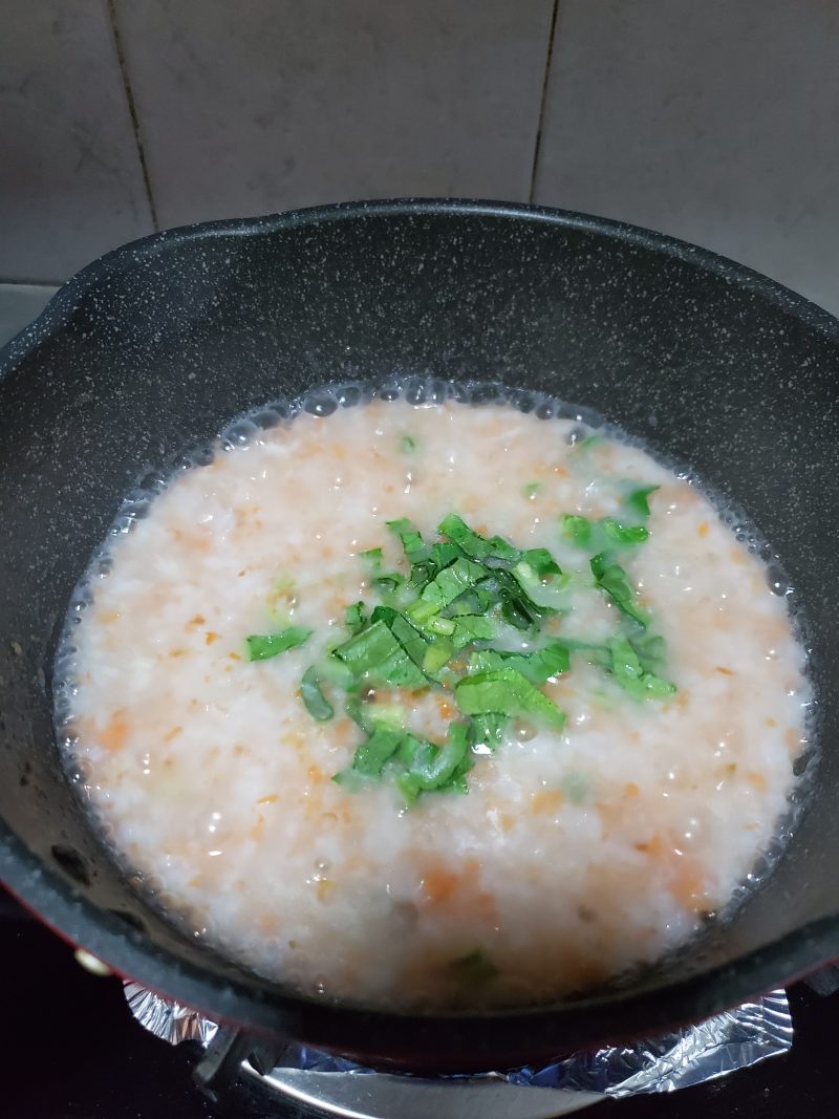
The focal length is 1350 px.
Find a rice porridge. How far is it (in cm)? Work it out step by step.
Position in the image: (434, 703)
Edges: (65, 674), (803, 725)
Size in the image = √((803 - 65)² + (725 - 674)²) = 740 px
Physical size ≈ 18.0 cm
Depth = focal length · physical size / size in the image = 1350 · 18.0 / 740 = 32.8 cm
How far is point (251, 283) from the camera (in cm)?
35.5
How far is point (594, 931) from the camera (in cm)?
29.8
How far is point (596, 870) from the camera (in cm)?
30.5
